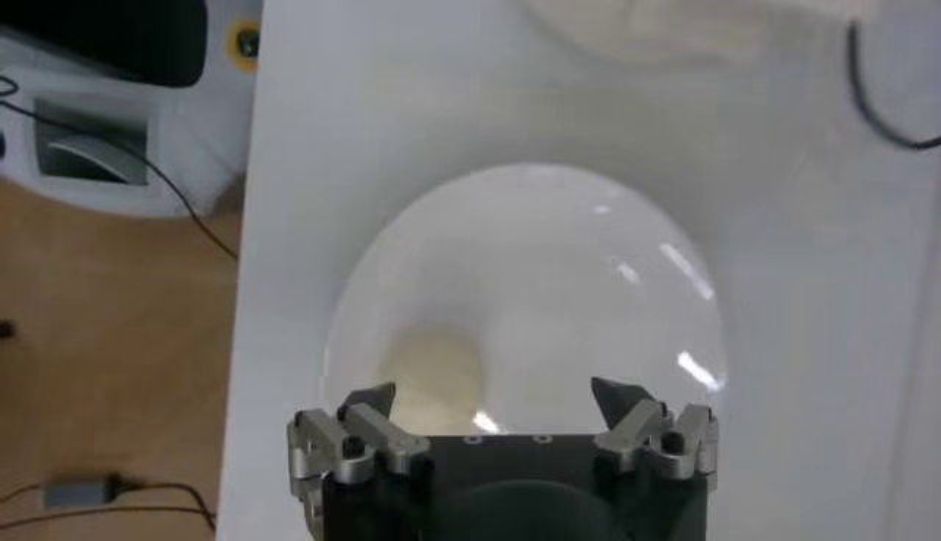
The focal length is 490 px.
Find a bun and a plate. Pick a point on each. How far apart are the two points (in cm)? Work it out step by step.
Bun: pixel (435, 380), depth ≈ 37.5 cm
Plate: pixel (588, 265), depth ≈ 38.6 cm
Offset in the image plane ≈ 15.0 cm
Depth offset = 38.6 - 37.5 = 1.1 cm
Straight-line distance = sqrt(offset in the image plane^2 + depth offset^2) = sqrt(15.0^2 + 1.1^2) = 15.0 cm
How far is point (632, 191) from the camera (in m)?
0.37
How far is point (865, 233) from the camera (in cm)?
42.4
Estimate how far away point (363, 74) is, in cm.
36.1
